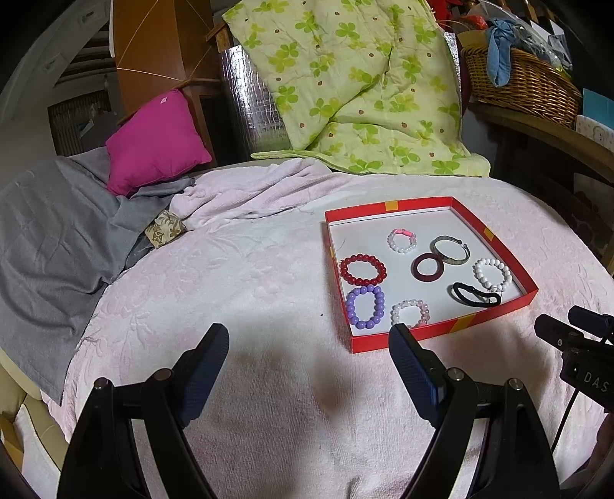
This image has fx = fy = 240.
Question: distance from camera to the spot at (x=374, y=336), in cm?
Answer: 21.0

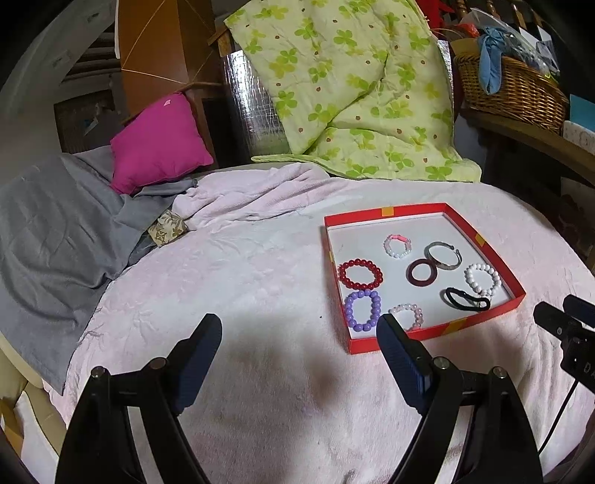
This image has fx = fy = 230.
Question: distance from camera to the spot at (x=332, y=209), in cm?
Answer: 53.2

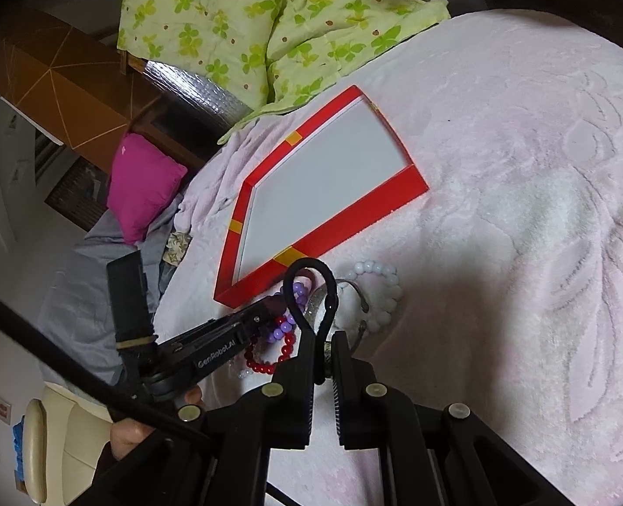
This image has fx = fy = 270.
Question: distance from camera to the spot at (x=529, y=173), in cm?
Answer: 14.0

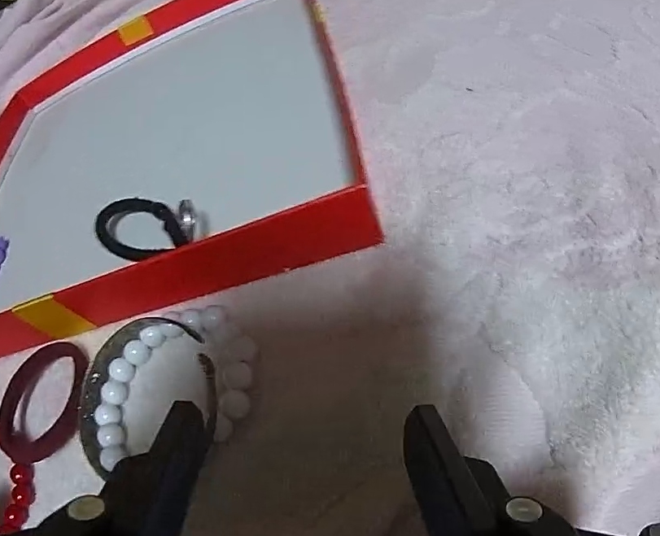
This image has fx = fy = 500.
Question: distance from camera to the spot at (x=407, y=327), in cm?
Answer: 15.8

